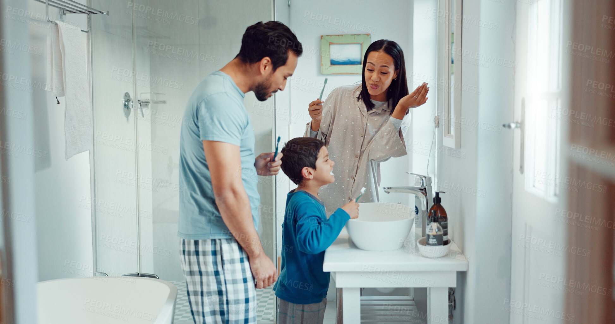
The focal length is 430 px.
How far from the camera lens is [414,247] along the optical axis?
141 cm

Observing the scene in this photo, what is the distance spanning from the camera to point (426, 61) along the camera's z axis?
2.60 m

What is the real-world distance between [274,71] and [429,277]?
0.75 m

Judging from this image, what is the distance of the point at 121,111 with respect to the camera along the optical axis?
2.09 m

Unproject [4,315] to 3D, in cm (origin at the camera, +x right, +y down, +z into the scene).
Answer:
(-25, 13, 35)

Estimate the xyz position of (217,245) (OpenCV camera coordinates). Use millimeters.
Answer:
(-229, 212, 1083)

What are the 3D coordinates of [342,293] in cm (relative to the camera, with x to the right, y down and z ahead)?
(11, 40, 129)

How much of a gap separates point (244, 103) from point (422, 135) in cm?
119

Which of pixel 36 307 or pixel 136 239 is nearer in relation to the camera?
pixel 36 307

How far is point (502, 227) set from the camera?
122cm

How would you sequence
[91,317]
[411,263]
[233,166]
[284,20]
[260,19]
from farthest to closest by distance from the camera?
[284,20] → [260,19] → [91,317] → [411,263] → [233,166]

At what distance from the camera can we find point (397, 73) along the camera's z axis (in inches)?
66.0

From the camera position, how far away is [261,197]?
2.09 meters

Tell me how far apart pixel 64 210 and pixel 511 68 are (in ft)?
5.95

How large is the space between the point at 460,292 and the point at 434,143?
954mm

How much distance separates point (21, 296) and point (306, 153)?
1.04 m

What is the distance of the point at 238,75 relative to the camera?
1.11 meters

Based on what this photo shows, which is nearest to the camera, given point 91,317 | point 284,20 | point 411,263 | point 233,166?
point 233,166

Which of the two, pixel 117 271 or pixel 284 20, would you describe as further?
pixel 284 20

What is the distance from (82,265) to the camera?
199 cm

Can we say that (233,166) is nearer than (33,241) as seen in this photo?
No

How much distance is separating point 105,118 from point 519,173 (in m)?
1.83

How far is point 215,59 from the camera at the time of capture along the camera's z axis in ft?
6.63
